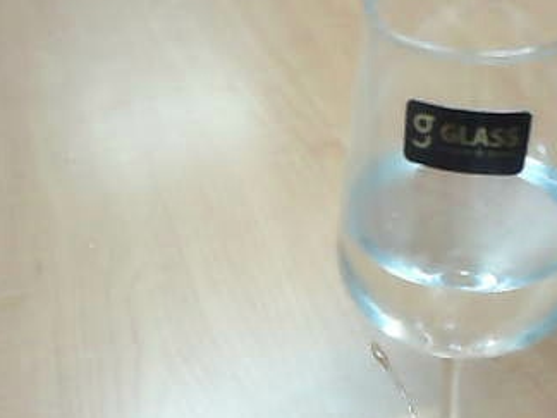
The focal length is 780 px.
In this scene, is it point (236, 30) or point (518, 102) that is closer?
point (518, 102)

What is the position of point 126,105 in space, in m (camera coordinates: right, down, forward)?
(-0.117, -0.080, 0.629)

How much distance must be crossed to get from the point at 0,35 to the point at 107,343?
1.412 ft

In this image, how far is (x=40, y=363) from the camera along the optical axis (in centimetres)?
41.6

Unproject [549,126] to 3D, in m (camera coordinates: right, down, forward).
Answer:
(0.064, -0.020, 0.180)

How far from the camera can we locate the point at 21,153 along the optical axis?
58.3cm

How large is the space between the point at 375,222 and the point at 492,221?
0.105ft

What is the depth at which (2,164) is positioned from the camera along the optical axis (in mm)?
575

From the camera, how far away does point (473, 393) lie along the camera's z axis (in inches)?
14.55

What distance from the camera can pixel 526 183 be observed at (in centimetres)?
18.5

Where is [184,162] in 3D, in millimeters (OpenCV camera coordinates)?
(-65, -32, 557)

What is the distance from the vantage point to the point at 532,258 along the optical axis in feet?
0.647

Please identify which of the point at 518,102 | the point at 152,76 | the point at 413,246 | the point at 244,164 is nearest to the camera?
the point at 518,102

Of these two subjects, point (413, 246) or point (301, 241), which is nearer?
point (413, 246)

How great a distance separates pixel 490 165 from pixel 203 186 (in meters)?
0.364

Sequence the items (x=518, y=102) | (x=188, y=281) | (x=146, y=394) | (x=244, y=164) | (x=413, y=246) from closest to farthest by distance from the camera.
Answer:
(x=518, y=102) → (x=413, y=246) → (x=146, y=394) → (x=188, y=281) → (x=244, y=164)

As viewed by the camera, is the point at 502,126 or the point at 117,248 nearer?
the point at 502,126

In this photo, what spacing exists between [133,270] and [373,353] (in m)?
0.156

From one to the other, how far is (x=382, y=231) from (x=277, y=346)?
21.4cm

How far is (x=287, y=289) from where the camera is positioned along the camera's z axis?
44.3 cm

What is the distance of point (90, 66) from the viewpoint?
27.13 inches

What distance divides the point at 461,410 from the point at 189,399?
0.434 ft

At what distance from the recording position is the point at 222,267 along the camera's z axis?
464mm
